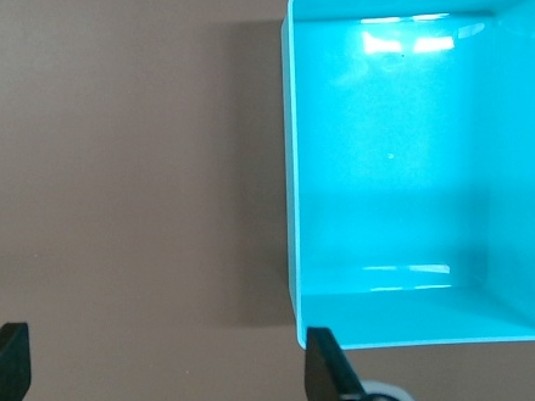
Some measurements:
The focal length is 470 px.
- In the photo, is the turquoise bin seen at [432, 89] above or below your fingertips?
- above
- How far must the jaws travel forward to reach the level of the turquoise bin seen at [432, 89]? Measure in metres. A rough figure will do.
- roughly 0.34m
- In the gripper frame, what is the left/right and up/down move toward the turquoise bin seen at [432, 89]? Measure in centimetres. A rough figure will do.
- 25cm to the right, 10cm up
